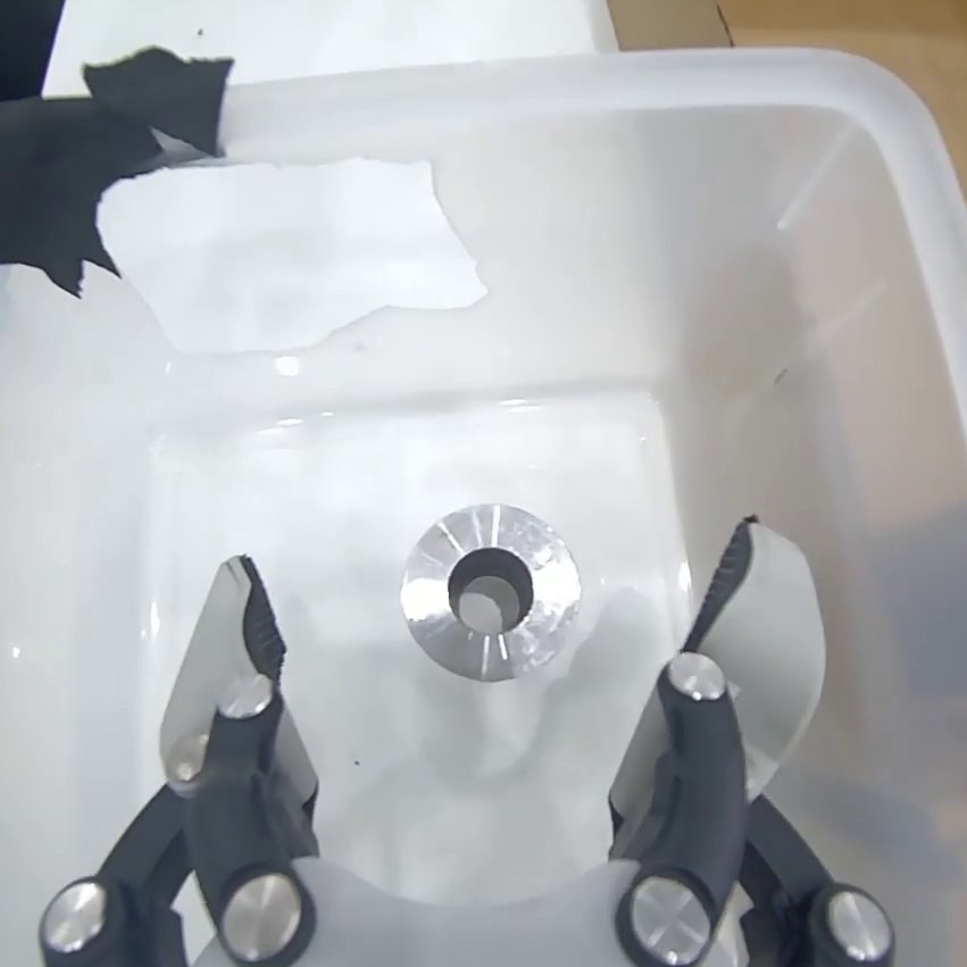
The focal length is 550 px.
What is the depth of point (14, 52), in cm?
31.4
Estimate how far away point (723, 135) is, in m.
0.092
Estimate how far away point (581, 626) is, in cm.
16.3
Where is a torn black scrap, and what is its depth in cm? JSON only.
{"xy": [11, 181], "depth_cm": 8.9}
